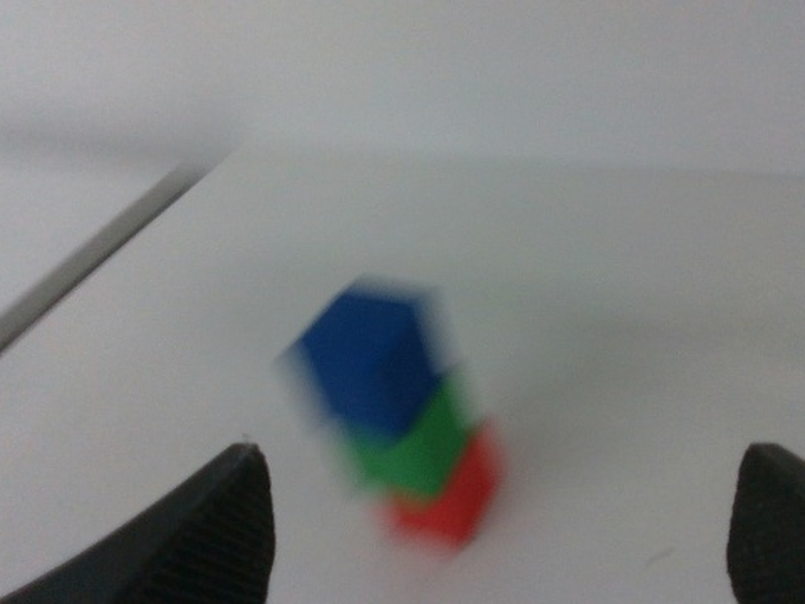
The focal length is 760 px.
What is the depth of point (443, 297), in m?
0.59
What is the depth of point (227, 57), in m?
0.80
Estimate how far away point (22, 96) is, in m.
1.04
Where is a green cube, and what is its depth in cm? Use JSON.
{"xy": [406, 463], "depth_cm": 38.0}
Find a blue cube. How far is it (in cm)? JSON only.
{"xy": [363, 344], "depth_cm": 34.1}
